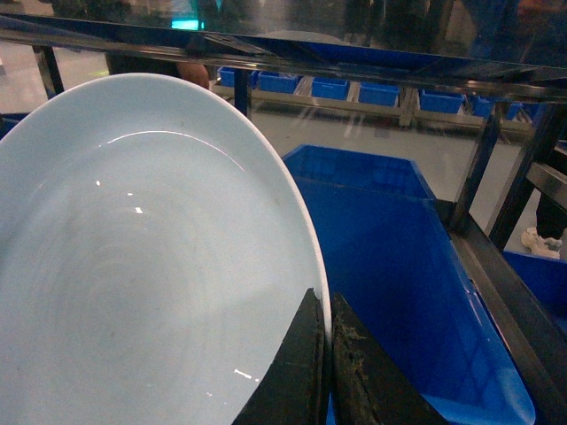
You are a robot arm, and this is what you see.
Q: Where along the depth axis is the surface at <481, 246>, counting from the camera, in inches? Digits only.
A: 33.5
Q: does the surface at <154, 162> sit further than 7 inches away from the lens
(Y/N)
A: N
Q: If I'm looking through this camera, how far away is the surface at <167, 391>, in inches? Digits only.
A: 4.7
